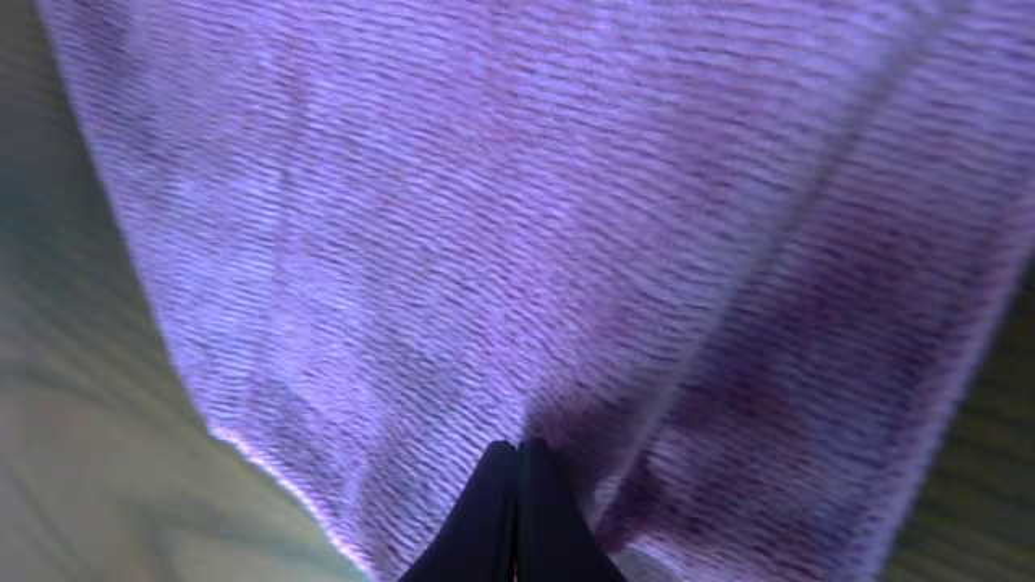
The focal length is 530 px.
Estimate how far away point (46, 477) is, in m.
0.198
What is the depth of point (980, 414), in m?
0.078
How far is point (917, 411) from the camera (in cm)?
8.1
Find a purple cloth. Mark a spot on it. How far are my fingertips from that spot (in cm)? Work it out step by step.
Where the fingertips would meet: pixel (511, 481), depth ≈ 9.5 cm
Purple cloth: pixel (534, 210), depth ≈ 9.5 cm
Ahead = object depth - fingertip depth = 9.5 - 9.5 = 0.0 cm
Right of the fingertips ≈ 0.4 cm
Down from the fingertips ≈ -4.9 cm
Straight-line distance = √(ahead² + right² + down²) = √(0.0² + 0.4² + (-4.9)²) = 4.9 cm
